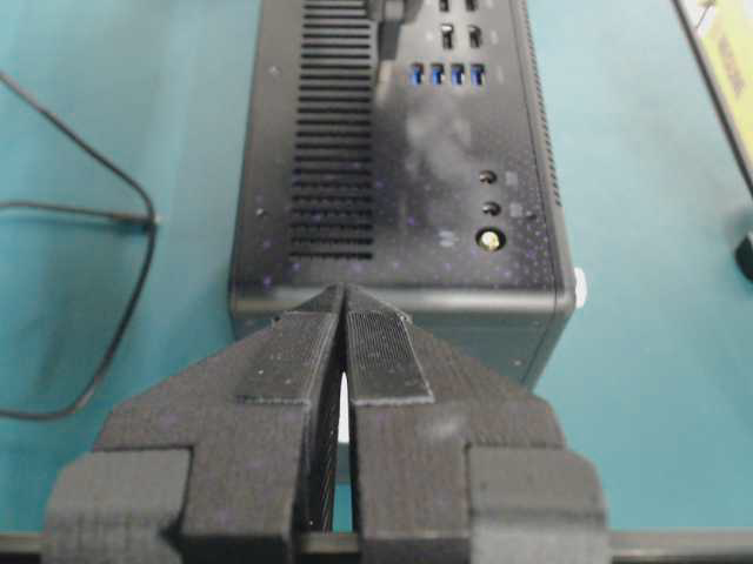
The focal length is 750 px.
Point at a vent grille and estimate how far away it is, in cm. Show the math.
Location: (331, 190)
Opposite edges: (297, 130), (371, 130)
Apparent size = 371 - 297 = 74 px
True size ≈ 3.1 cm
Depth = focal length × true size / apparent size = 750 × 3.1 / 74 = 31.4 cm
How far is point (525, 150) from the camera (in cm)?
30.8
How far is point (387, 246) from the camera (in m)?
0.28
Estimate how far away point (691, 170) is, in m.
0.60
